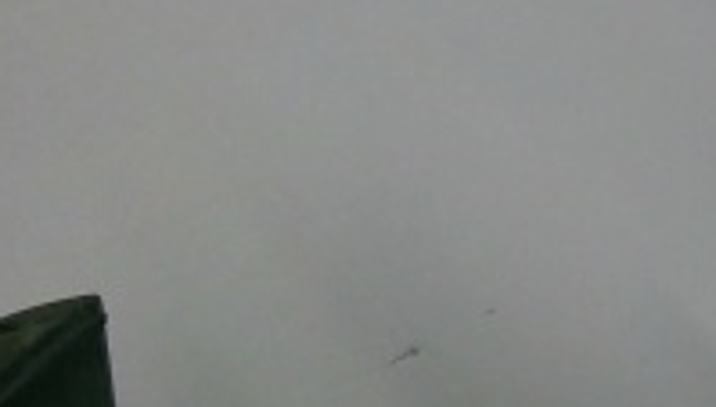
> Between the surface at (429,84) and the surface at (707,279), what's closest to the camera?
surface at (707,279)
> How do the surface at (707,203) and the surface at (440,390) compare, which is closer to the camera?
surface at (440,390)
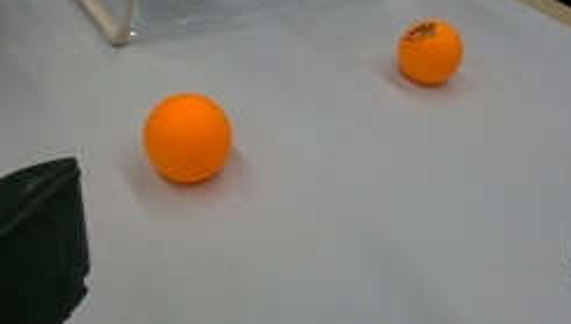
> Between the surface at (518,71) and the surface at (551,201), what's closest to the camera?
surface at (551,201)
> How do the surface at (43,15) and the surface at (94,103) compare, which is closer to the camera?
surface at (94,103)
